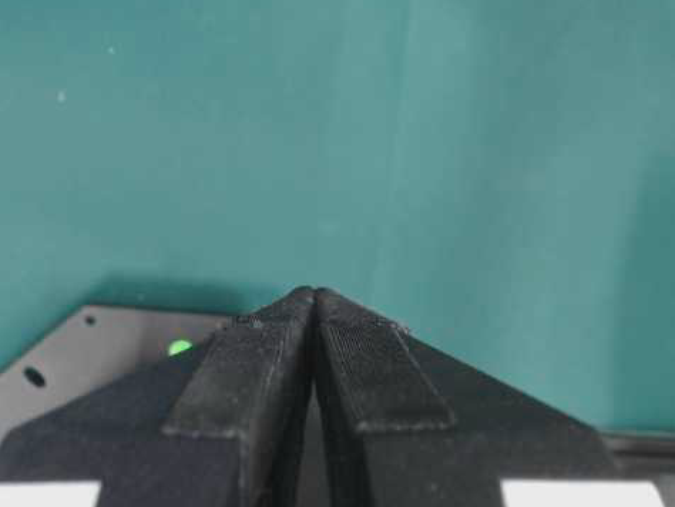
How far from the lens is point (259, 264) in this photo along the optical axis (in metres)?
0.453

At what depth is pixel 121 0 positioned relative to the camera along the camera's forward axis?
417 mm

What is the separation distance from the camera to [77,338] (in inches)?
17.37

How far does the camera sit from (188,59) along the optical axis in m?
0.427

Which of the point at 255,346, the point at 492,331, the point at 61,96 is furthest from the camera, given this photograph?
the point at 492,331

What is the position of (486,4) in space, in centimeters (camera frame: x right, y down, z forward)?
(7.1, -11.8, 43.8)

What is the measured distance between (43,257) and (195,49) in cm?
12.6

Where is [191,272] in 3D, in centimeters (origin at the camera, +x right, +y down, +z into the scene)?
(-7.3, 1.0, 45.0)

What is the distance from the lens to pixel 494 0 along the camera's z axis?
43.8cm

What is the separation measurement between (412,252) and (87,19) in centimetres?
19.3

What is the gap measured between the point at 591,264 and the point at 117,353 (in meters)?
0.247

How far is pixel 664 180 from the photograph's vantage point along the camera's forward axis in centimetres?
46.9

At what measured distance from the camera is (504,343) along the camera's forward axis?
0.479 m

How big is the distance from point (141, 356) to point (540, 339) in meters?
0.207

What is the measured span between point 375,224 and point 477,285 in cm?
6.3

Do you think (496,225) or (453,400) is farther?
(496,225)

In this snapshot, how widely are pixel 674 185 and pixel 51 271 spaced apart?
1.040 feet

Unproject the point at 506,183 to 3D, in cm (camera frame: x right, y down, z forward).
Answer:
(8.5, -3.5, 45.9)

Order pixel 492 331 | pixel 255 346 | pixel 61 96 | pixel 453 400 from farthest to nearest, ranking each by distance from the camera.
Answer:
pixel 492 331
pixel 61 96
pixel 255 346
pixel 453 400

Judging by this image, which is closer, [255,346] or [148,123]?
[255,346]

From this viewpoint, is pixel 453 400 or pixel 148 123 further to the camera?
pixel 148 123

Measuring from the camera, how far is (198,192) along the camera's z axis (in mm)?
442

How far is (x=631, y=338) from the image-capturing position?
487 millimetres
